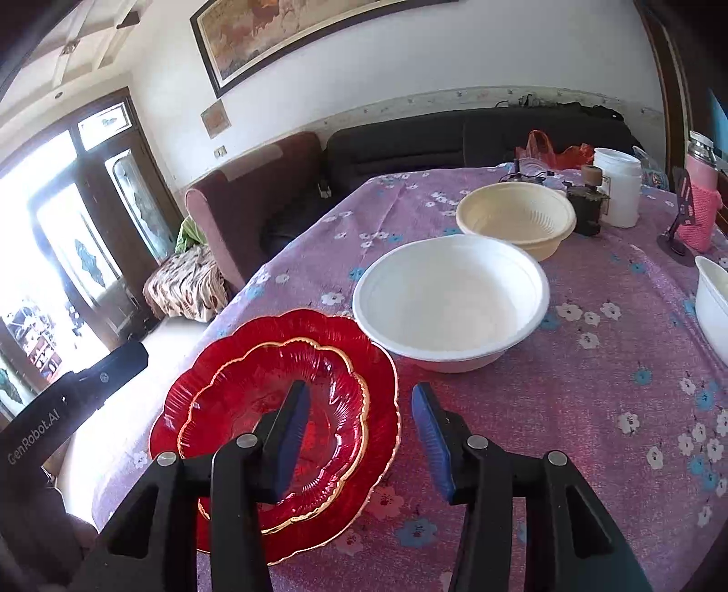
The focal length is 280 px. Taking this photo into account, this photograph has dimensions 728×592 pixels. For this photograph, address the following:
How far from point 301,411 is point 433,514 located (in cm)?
10.8

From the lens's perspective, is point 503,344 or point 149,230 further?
point 149,230

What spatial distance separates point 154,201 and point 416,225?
3.280 metres

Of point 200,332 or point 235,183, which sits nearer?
point 235,183

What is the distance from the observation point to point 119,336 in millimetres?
2109

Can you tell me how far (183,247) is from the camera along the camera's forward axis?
7.348ft

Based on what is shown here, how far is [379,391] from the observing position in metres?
0.166

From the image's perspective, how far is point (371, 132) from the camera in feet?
4.417

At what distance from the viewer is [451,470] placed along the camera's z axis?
2.65 inches

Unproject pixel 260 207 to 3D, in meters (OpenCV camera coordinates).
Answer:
(-0.512, -0.556, 1.318)

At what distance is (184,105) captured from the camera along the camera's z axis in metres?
1.676

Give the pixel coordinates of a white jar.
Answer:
[617,187]

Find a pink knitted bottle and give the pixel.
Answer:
(701, 205)

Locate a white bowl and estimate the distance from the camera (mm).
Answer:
(451,301), 250 mm

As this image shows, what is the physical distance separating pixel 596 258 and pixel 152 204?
3.528 metres

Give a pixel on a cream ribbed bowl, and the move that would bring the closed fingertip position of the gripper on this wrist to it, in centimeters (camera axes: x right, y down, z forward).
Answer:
[517, 219], offset (20.7, -16.2, 18.3)

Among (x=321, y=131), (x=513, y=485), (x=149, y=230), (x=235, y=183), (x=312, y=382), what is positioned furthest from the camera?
(x=149, y=230)

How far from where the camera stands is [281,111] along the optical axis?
1.572 meters

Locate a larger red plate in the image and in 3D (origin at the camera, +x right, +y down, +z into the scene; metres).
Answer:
[382, 392], at (0.014, 0.047, 0.163)

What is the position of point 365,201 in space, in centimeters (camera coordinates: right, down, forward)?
(1.1, -22.5, 52.9)

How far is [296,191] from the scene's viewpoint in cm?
151.5

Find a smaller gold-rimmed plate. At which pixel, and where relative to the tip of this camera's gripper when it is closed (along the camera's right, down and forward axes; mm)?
(252, 395), offset (-95, 34, 97)

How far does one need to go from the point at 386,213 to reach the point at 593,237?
0.339 m
